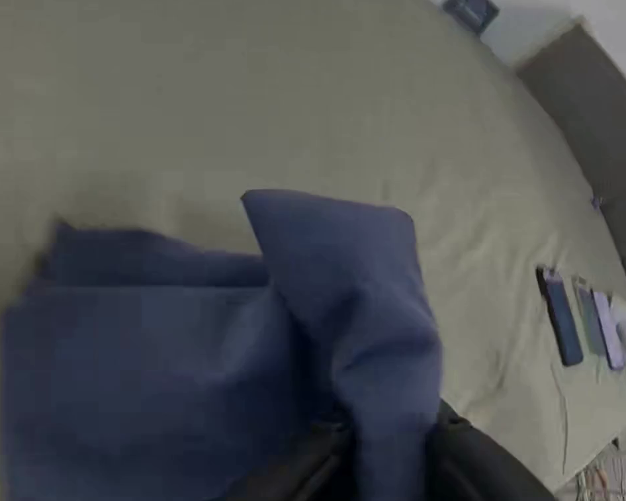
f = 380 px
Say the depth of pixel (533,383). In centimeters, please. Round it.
It's roughly 35 centimeters from the lens.
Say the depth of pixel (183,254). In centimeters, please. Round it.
It's roughly 18 centimeters from the lens.
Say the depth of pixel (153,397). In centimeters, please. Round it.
It's roughly 14 centimeters from the lens.
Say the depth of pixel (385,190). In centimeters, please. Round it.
It's roughly 34 centimeters from the lens.
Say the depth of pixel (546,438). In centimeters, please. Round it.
It's roughly 32 centimeters from the lens.
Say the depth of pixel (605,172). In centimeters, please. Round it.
It's roughly 75 centimeters from the lens.
